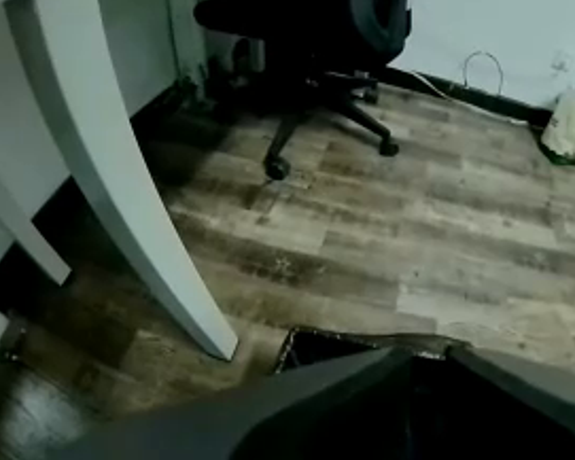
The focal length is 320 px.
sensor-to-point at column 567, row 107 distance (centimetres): 87.5
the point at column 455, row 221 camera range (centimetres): 86.9
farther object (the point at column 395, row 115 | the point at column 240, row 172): point at column 395, row 115
